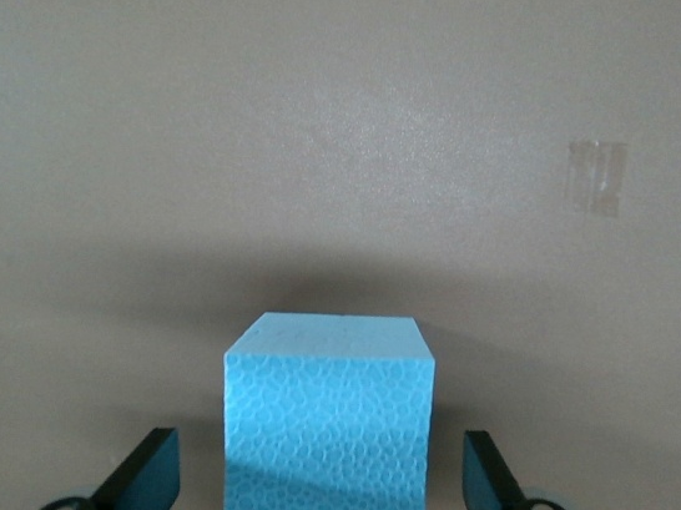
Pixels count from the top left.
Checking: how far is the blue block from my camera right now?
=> 13.5 centimetres.
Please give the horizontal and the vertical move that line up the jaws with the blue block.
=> Right 0.4 centimetres, up 2.6 centimetres.
